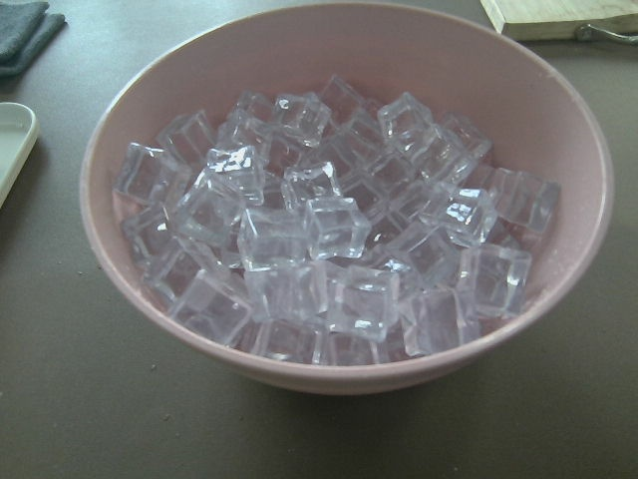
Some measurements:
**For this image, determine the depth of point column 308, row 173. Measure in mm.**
219 mm

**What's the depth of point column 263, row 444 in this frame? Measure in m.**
0.210 m

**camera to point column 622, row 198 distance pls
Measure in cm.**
28.3 cm

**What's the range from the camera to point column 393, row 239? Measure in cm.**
21.5 cm

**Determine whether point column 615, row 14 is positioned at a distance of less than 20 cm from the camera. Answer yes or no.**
no

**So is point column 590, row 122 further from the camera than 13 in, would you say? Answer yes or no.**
no

